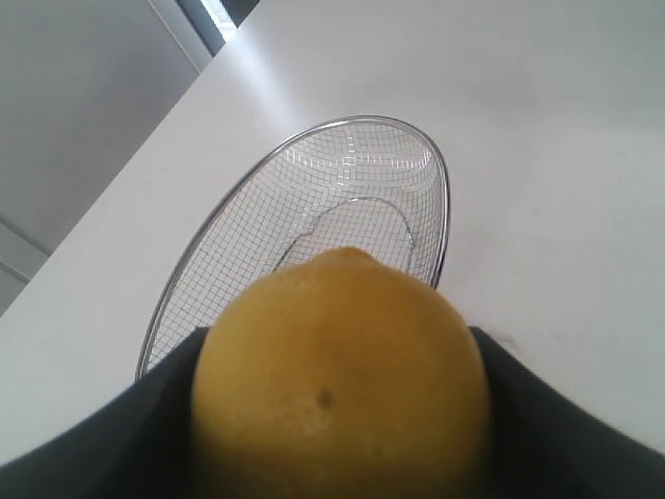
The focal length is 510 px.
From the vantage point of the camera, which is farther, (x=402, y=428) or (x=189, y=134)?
(x=189, y=134)

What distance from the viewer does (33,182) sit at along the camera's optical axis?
903 mm

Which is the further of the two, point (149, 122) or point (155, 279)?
point (149, 122)

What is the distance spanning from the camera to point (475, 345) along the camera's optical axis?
0.329 feet

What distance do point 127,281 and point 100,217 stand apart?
145 mm

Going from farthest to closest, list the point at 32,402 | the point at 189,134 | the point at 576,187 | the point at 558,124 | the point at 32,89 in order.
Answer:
1. the point at 32,89
2. the point at 189,134
3. the point at 32,402
4. the point at 558,124
5. the point at 576,187

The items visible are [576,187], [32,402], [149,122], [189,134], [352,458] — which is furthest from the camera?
[149,122]

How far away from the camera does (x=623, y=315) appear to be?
1.047ft

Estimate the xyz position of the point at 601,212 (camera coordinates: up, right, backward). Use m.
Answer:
(0.010, 0.192, -0.367)

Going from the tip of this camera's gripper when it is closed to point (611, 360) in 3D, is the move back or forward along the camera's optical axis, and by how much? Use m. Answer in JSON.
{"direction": "forward", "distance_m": 0.187}

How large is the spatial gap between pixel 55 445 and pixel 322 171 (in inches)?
15.51

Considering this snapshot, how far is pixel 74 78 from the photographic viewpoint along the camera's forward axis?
0.911 m

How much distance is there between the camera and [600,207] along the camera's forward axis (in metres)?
0.370

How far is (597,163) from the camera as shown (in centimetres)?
39.1

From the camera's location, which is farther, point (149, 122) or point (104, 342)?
point (149, 122)

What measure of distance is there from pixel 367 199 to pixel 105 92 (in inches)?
28.21

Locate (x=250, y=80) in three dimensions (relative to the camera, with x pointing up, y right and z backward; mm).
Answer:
(199, -110, -700)

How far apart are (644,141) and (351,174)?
227mm

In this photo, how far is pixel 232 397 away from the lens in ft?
0.268

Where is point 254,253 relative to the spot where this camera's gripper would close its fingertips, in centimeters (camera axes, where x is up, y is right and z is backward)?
(0.8, -7.1, -34.0)

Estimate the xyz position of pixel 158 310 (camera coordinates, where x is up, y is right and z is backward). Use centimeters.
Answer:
(-6.6, -13.5, -40.2)

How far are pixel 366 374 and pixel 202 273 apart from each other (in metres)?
0.375

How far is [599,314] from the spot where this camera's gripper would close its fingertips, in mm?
267

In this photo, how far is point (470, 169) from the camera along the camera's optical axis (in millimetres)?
440

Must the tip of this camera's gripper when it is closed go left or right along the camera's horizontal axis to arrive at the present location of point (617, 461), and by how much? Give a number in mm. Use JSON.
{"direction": "right", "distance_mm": 36}

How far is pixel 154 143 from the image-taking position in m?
0.712

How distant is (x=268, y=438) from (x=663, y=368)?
29.7cm
